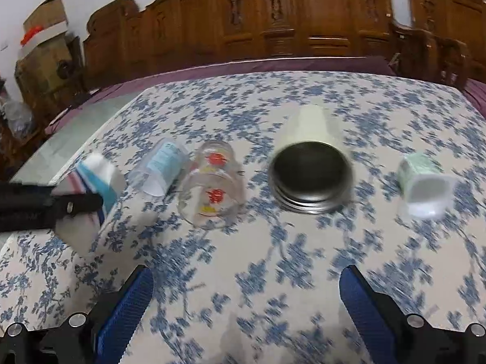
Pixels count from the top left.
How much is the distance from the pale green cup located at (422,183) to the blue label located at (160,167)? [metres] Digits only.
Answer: 0.313
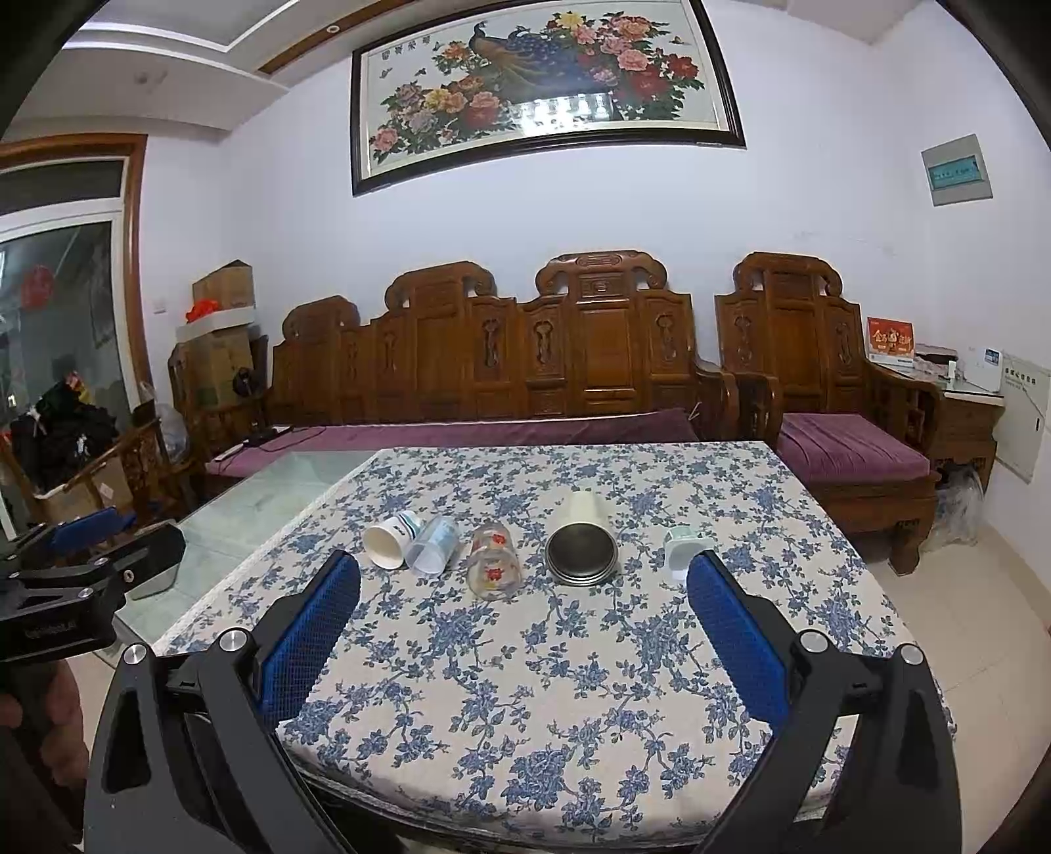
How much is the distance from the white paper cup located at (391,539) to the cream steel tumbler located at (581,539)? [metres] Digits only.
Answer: 0.265
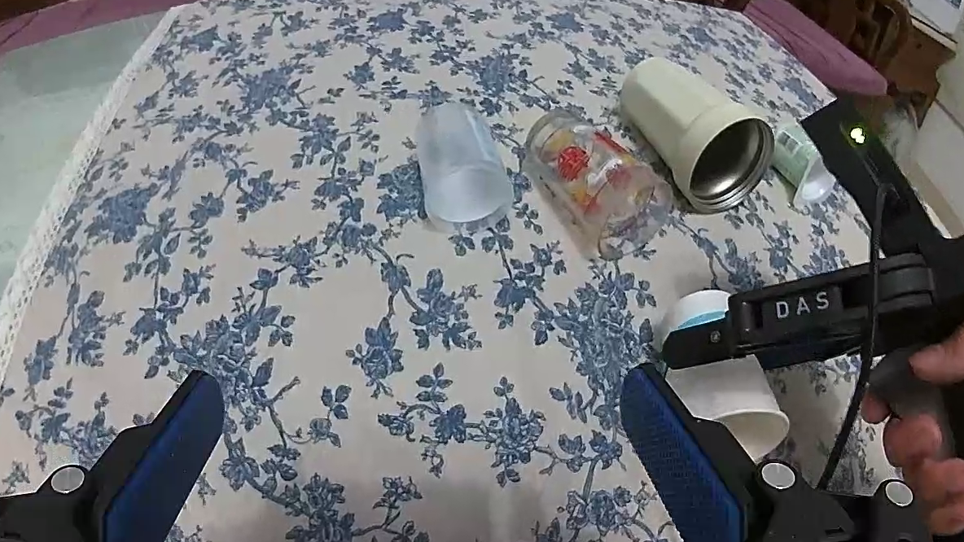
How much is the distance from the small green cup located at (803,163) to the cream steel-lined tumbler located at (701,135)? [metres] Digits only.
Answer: 0.152
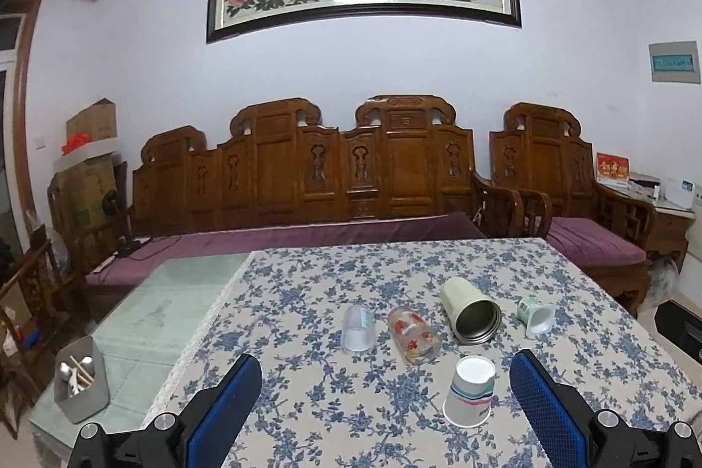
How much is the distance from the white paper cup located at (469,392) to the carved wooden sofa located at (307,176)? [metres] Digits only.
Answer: 1.438
